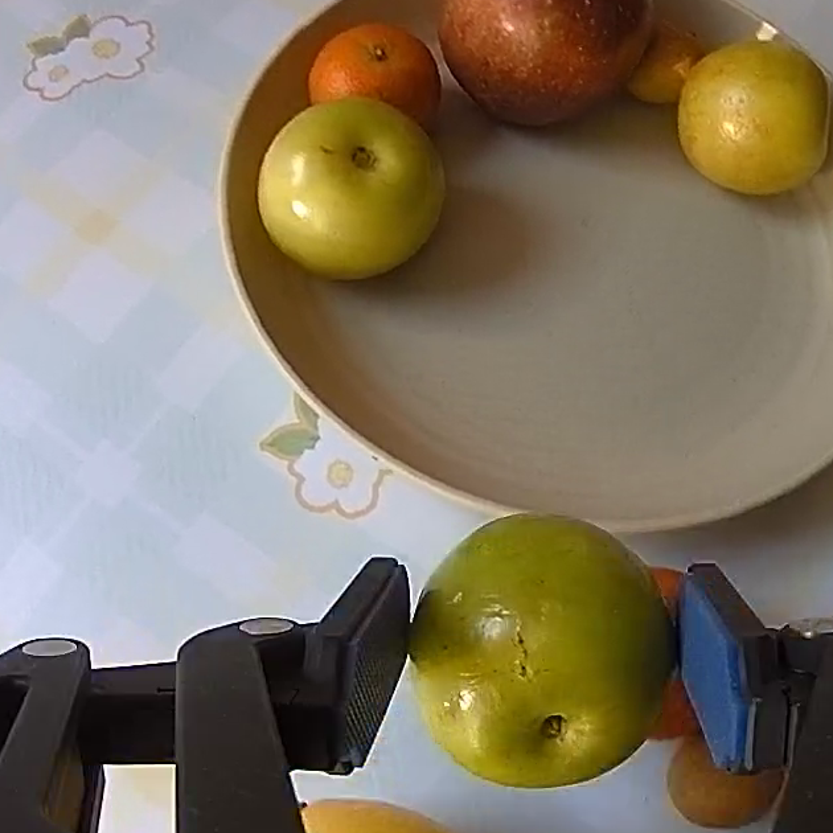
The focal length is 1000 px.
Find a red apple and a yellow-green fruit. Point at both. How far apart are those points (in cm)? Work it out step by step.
Red apple: at (545, 24), depth ≈ 25.4 cm
Yellow-green fruit: at (751, 119), depth ≈ 27.1 cm
Difference across the image ≈ 6.2 cm
Depth difference = 27.1 − 25.4 = 1.7 cm
Straight-line distance = √(difference across the image² + depth difference²) = √(6.2² + 1.7²) = 6.4 cm
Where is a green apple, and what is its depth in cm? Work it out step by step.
Pixel: (355, 184)
Edge pixels: (285, 253), (415, 123)
Apparent size = √((415 − 285)² + (253 − 123)²) = 184 px
Real size ≈ 4.5 cm
Distance = focal length × real size ÷ apparent size = 1000 × 4.5 ÷ 184 = 24.5 cm
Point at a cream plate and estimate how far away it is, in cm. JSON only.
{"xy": [611, 340], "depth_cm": 26.7}
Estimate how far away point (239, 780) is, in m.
0.072
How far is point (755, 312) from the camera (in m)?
0.278
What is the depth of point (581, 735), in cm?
13.8
